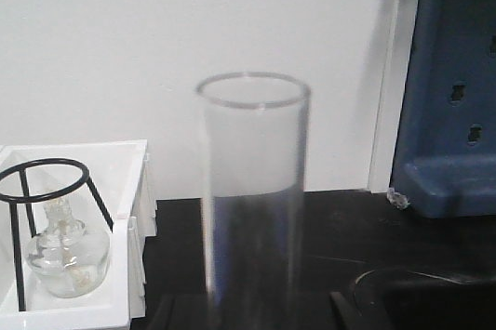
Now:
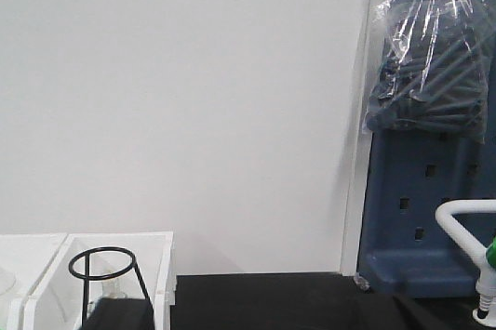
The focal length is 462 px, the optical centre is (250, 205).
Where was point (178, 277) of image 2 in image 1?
[159, 201]
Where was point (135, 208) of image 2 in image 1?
[96, 111]
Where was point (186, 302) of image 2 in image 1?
[170, 233]
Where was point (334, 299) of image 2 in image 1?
[363, 222]
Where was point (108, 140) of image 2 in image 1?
[47, 12]
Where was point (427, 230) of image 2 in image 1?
[485, 128]
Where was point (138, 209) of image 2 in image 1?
[100, 112]
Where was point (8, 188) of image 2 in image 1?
out of view
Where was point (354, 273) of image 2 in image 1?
[386, 189]
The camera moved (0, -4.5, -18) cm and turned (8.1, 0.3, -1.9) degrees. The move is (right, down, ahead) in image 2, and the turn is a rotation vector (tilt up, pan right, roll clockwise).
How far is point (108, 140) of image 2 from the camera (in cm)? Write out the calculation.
In image 1: (47, 12)
Lens distortion: small
Without the rotation = (47, 12) rotated by (-8.1, -0.3, 1.9) degrees = (59, 78)
Parallax in y = 78 − 140 = -62 px
Pixels from centre = 78 − 205 = -127 px
Depth = (focal length × move down − pixels from centre × move ahead) ÷ parallax = (462 × (-4.5) − (-127) × (-18)) ÷ (-62) = (-2079 − 2286) ÷ (-62) = -4365 ÷ (-62) = 70.4 cm
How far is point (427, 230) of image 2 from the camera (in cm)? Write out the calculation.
In image 1: (485, 128)
Lens distortion: small
Without the rotation = (485, 128) rotated by (-8.1, -0.3, 1.9) degrees = (480, 202)
Parallax in x = 480 − 427 = 53 px
Pixels from centre = 480 − 250 = 230 px
Depth = (focal length × move right − pixels from centre × move ahead) ÷ parallax = (462 × 0 − 230 × (-18)) ÷ 53 = (0 − (-4140)) ÷ 53 = 4140 ÷ 53 = 78.1 cm
